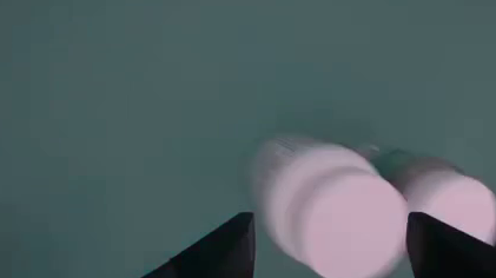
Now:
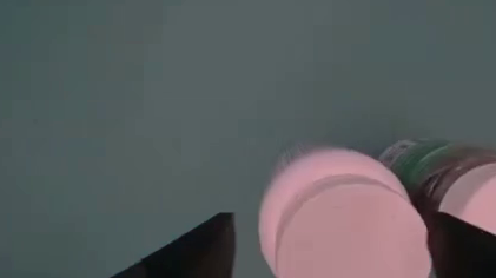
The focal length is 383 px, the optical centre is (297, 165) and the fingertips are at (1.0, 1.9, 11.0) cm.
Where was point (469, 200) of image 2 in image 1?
[428, 200]
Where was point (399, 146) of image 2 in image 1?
[368, 149]
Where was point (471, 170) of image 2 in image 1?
[424, 175]
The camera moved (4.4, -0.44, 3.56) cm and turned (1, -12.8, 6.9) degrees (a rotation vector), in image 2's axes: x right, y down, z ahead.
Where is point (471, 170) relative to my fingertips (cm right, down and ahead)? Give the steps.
Match in image 1: (424, 175)
Lens distortion: small
With the camera's turn undone = (424, 175) rotated by (-1, 12.8, -6.9) degrees = (529, 161)
Parallax in x = 529 - 471 = 58 px
Pixels from centre = 529 - 297 = 232 px
Depth = (focal length * move right - pixels from centre * move ahead) / parallax = (383 * 4.4 - 232 * 3.56) / 58 = (1685.2 - 825.92) / 58 = 859.28 / 58 = 14.8 cm
Right of the camera = (x - centre x) * depth / focal length = (471 - 297) * 14.8 / 383 = 6.7 cm
Down from the camera = (y - centre y) * depth / focal length = (170 - 165) * 14.8 / 383 = 0.2 cm
From the fingertips = (right, down, depth) - fingertips = (6.7, 0.2, 14.8) - (1.0, 1.9, 11.0) = (5.7, -1.7, 3.8) cm
Is that point where the fingertips would close? no
